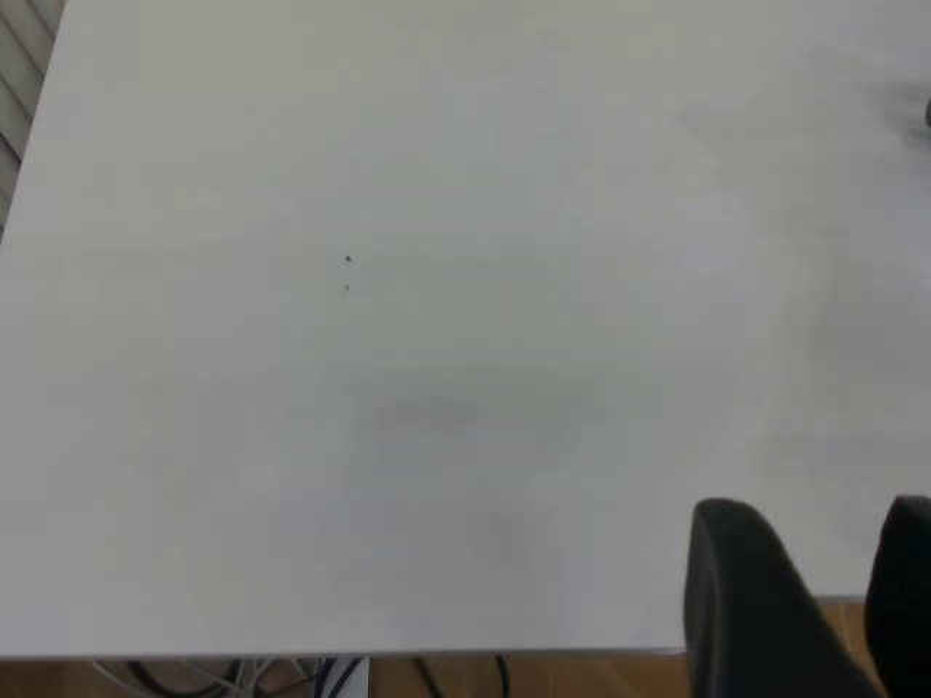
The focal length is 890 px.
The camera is 18.4 inches above the table.
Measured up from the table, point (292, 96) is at 0.0 inches.
